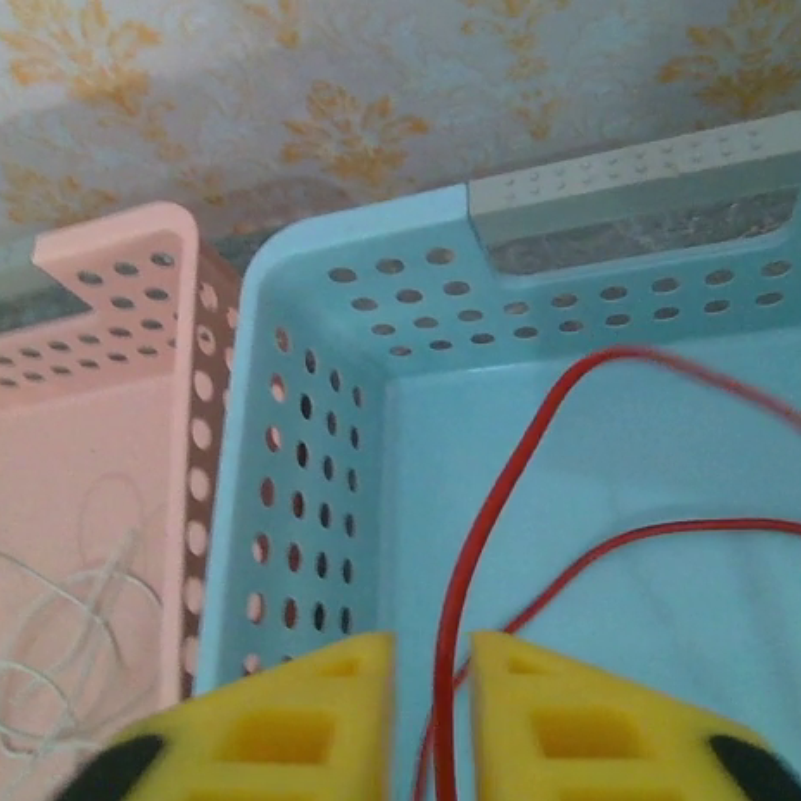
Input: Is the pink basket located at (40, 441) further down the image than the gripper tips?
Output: No.
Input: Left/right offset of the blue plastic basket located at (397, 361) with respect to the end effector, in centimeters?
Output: Just about 1.3 cm left.
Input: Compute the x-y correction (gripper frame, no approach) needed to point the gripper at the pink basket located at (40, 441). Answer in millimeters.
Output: The gripper should go 174 mm left and 70 mm down.
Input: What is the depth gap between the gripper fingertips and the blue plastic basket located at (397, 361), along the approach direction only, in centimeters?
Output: Estimated 15.2 cm.
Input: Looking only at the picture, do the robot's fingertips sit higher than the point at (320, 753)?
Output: Yes.
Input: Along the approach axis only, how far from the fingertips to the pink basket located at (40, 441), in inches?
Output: 7.5 in ahead.
